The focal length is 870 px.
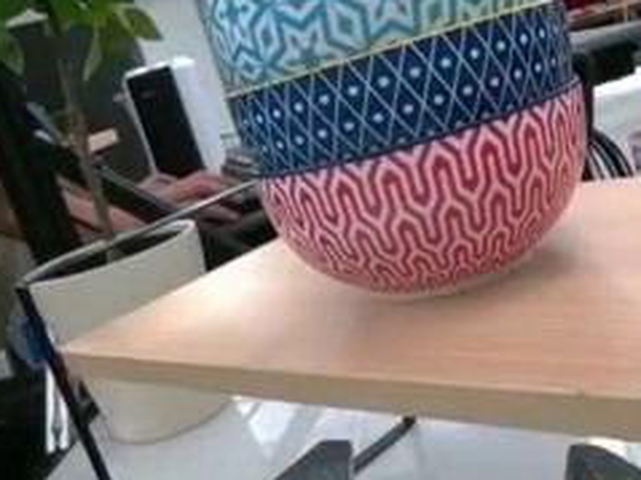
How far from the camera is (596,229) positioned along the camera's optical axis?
32.5 cm

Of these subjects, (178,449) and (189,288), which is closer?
(189,288)

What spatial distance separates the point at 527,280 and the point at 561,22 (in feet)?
0.28

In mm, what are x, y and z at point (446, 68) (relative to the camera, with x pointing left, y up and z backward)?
(-38, 51, -267)

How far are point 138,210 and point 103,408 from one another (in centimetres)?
20.2

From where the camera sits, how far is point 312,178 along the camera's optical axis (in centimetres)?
28.7

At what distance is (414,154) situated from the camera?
0.27m

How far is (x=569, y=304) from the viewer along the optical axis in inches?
10.38

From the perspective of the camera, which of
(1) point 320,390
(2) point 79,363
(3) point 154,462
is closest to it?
(1) point 320,390

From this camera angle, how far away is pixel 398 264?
29.0 cm

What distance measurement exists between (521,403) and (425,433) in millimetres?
316

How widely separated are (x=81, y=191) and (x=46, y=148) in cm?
5.8

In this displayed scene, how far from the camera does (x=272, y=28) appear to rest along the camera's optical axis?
27.4 cm

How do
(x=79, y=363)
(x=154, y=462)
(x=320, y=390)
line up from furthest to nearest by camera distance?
1. (x=154, y=462)
2. (x=79, y=363)
3. (x=320, y=390)

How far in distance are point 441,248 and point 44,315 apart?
42.8cm

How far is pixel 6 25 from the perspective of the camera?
60.8 centimetres

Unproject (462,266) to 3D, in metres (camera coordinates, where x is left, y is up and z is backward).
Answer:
(-0.048, -0.009, -0.291)

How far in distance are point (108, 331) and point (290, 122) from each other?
0.511ft

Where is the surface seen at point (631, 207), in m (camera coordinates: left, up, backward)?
(-0.121, 0.012, -0.334)

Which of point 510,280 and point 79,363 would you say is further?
point 79,363

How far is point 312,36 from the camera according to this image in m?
0.27

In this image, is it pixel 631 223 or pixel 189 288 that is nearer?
pixel 631 223

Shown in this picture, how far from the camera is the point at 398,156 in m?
0.27
